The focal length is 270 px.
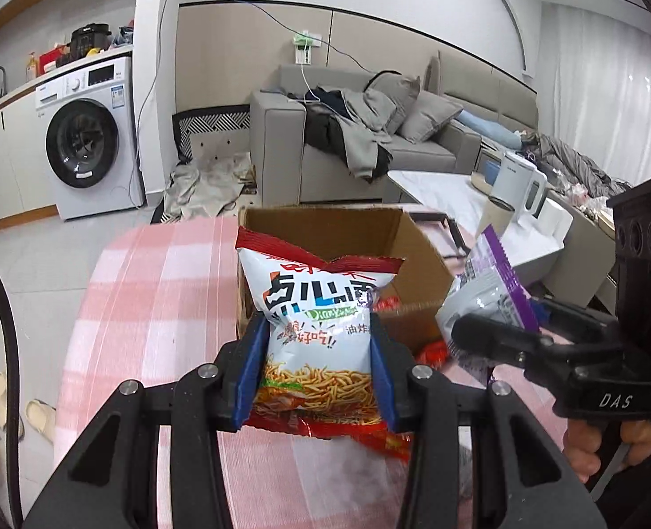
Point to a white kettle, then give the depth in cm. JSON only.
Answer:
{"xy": [519, 186], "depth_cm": 91.6}

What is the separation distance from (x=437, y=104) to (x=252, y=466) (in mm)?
2298

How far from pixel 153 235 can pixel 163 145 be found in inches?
56.34

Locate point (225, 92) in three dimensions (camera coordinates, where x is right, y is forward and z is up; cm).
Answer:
(-76.5, 170.6, 132.1)

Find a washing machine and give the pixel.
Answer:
(88, 138)

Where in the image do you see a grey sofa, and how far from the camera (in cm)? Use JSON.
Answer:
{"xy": [419, 156], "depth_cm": 165.6}

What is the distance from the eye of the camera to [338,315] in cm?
10.7

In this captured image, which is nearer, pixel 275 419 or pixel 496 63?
pixel 275 419

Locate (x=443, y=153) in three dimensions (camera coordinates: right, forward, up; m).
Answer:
(0.881, 1.763, 0.808)

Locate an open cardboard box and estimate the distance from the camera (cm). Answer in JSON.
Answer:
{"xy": [417, 253], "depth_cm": 35.9}

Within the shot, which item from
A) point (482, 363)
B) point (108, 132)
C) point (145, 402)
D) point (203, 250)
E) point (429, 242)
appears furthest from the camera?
point (108, 132)

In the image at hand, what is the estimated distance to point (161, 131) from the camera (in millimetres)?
1387

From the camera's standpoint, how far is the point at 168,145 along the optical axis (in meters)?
1.589

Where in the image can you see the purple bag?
(488, 298)

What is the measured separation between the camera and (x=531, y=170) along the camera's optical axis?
0.851m

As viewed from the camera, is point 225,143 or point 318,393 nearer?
point 318,393

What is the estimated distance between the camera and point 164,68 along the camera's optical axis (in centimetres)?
119.6

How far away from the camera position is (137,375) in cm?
26.8

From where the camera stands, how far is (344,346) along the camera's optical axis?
102mm

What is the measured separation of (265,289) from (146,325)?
0.326 m

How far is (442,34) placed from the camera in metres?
1.743

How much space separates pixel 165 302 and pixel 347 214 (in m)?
0.307
